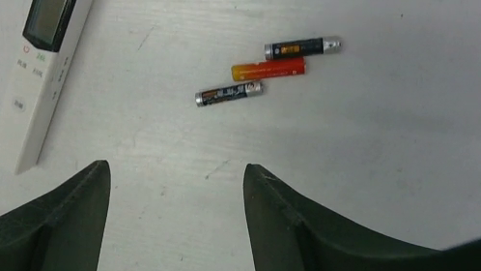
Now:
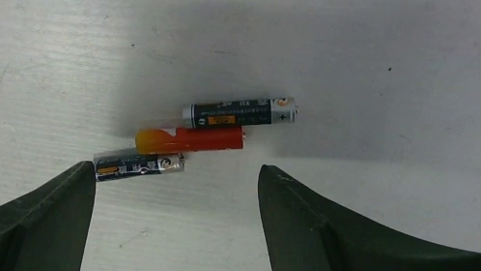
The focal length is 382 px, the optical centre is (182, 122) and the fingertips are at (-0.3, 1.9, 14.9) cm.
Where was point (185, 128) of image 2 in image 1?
[265, 61]
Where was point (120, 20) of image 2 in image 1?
out of view
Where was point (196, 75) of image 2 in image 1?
[274, 25]
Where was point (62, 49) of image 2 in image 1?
[191, 12]
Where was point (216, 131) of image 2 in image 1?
[286, 61]
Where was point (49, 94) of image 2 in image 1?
[177, 43]
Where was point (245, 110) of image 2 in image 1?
[306, 42]
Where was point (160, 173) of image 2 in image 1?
[246, 96]
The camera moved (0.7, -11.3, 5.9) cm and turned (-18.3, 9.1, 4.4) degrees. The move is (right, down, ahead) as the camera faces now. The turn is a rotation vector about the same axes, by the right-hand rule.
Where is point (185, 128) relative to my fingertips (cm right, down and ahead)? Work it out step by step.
In image 1: (265, 61)
Lens distortion: small
With the camera's turn undone = (265, 61) rotated by (18.3, -9.1, -4.4) degrees = (198, -78)
Disparity in y = -78 − 128 = -206 px
Pixels from centre = -78 − 122 = -200 px
Depth = (focal length × move down − pixels from centre × move ahead) ÷ disparity = (382 × (-11.3) − (-200) × 5.9) ÷ (-206) = (-4316.6 − (-1180)) ÷ (-206) = -3136.6 ÷ (-206) = 15.2 cm
Right of the camera = (x − centre x) × depth ÷ focal length = (185 − 182) × 15.2 ÷ 382 = 0.1 cm
Down from the camera = (y − centre y) × depth ÷ focal length = (128 − 122) × 15.2 ÷ 382 = 0.2 cm
From the fingertips = (right, down, depth) − fingertips = (0.1, 0.2, 15.2) − (-0.3, 1.9, 14.9) = (0.4, -1.7, 0.3) cm
Between the fingers? maybe
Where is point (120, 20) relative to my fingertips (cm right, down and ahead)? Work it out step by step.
In image 1: out of view, so can't triangulate
Estimated depth ≈ 13.7 cm
Right of the camera = (x − centre x) × depth ÷ focal length = (120 − 182) × 13.7 ÷ 382 = -2.2 cm
Down from the camera = (y − centre y) × depth ÷ focal length = (20 − 122) × 13.7 ÷ 382 = -3.7 cm
From the fingertips = (right, down, depth) − fingertips = (-2.2, -3.7, 13.7) − (-0.3, 1.9, 14.9) = (-1.9, -5.6, -1.2) cm
Between the fingers? no
